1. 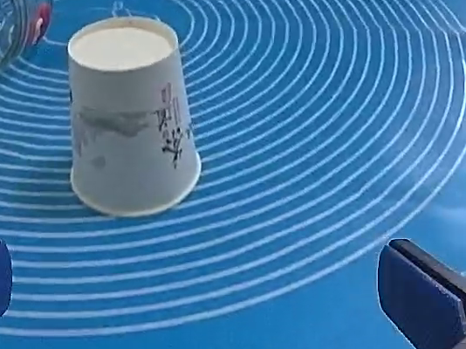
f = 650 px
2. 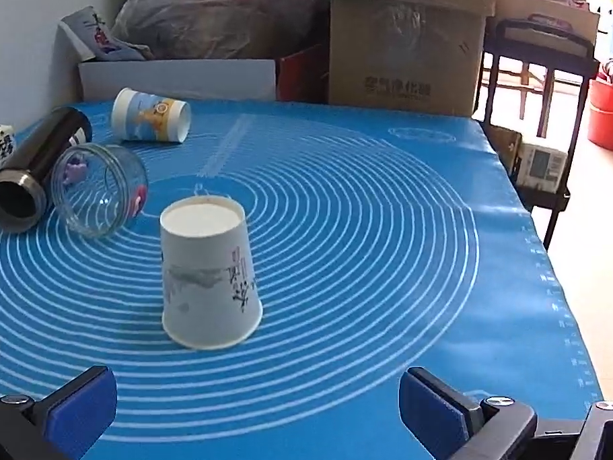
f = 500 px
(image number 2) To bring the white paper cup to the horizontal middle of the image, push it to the right.
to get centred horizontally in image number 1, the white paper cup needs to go right.
